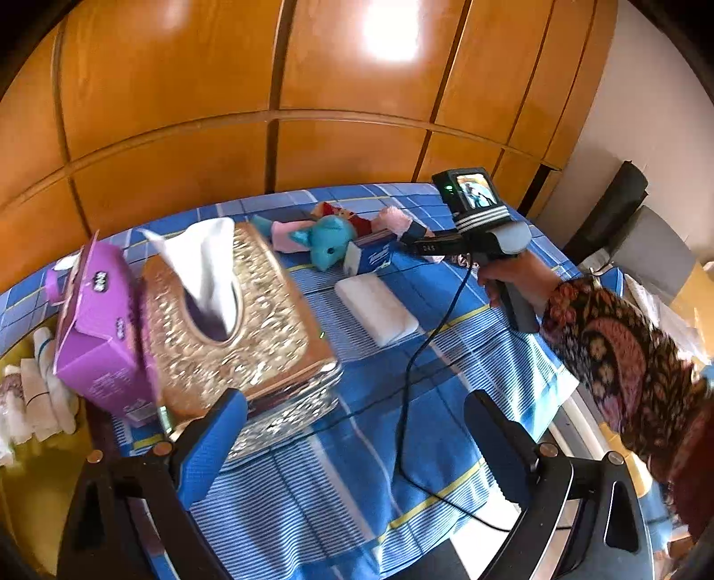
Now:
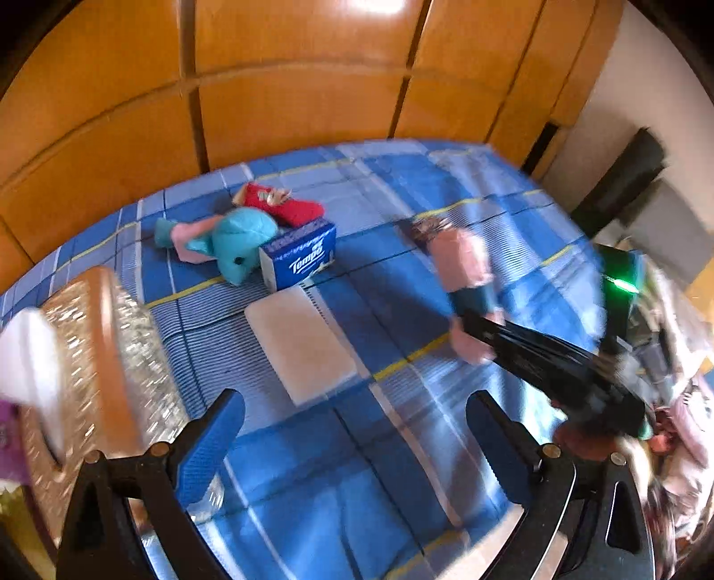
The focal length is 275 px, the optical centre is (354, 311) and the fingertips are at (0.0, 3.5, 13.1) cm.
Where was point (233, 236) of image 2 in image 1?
[332, 230]
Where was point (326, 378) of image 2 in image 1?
[398, 330]
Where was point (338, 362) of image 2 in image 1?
[405, 322]
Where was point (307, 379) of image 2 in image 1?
[387, 328]
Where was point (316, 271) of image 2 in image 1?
[380, 266]
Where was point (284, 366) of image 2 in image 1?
[370, 322]
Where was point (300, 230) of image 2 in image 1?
[375, 234]
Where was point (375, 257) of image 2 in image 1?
[418, 263]
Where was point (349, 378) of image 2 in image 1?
[412, 332]
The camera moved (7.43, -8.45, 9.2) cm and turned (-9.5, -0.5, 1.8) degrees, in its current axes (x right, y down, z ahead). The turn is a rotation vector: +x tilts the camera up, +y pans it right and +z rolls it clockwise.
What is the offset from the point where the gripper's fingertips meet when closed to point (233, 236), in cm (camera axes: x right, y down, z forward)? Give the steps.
Same point in image 1: (332, 230)
Lens distortion: too large to triangulate
Depth by eye ≈ 20.9 cm
Right of the camera ≈ -10.2 cm
Down from the camera ≈ -6.3 cm
From the fingertips = (right, down, depth) − fingertips = (-10.2, -6.3, 20.9) − (0.0, 3.5, 13.1) = (-10.2, -9.8, 7.8) cm
If I closed now, would that point be between the fingertips? no
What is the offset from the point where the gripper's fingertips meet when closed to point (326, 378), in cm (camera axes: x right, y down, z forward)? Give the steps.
Same point in image 1: (398, 330)
Lens distortion: small
Without the rotation = (398, 330) rotated by (9.5, 0.5, -1.8) degrees = (400, 283)
Disparity in y = 283 − 378 = -95 px
Pixels from centre = 283 − 311 = -28 px
Depth = (focal length × move down − pixels from centre × move ahead) ÷ disparity = (275 × (-8.45) − (-28) × 9.2) ÷ (-95) = (-2323.75 − (-257.6)) ÷ (-95) = -2066.15 ÷ (-95) = 21.7 cm
Right of the camera = (x − centre x) × depth ÷ focal length = (326 − 354) × 21.7 ÷ 275 = -2.2 cm
Down from the camera = (y − centre y) × depth ÷ focal length = (378 − 311) × 21.7 ÷ 275 = 5.3 cm
From the fingertips = (right, down, depth) − fingertips = (-2.2, 5.3, 21.7) − (0.0, 3.5, 13.1) = (-2.2, 1.8, 8.6) cm
If I closed now, would that point be between the fingertips? no
